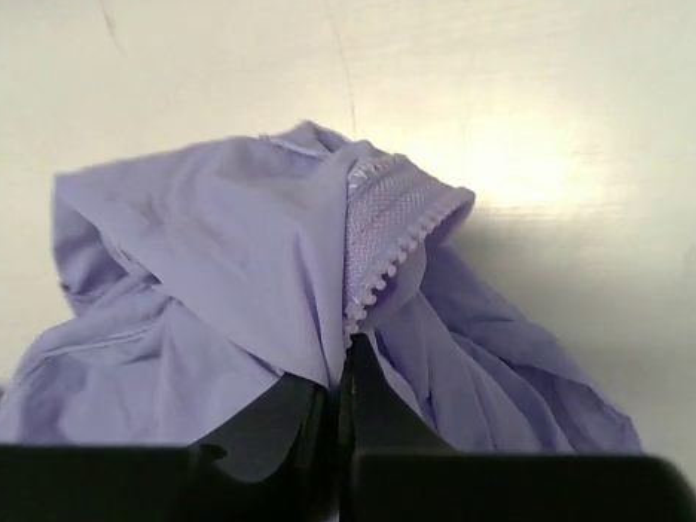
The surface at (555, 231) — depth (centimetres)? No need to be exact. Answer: About 25 centimetres.
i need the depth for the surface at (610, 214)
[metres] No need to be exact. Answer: About 0.24 metres.
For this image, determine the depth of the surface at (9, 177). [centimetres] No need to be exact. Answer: About 33 centimetres.
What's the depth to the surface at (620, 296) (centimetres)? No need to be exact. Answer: About 24 centimetres.
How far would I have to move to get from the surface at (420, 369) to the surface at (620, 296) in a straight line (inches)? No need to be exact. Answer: About 5 inches.
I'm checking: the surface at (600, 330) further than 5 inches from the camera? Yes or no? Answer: Yes.
